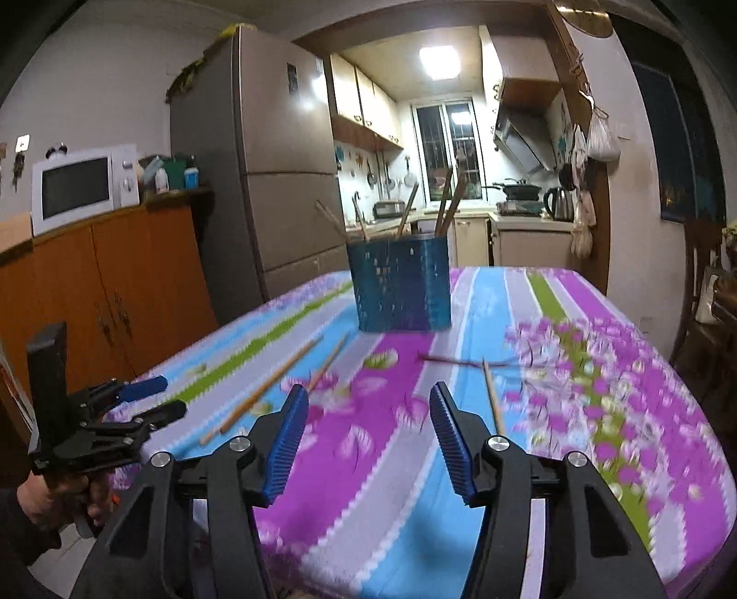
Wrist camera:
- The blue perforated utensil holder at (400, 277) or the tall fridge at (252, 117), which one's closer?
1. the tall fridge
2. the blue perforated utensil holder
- 2. the blue perforated utensil holder
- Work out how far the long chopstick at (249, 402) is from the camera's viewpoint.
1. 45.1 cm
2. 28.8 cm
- 2. 28.8 cm
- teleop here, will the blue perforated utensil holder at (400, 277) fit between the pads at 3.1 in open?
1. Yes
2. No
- 2. No
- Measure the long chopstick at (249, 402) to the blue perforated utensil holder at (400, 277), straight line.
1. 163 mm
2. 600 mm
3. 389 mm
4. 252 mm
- 4. 252 mm
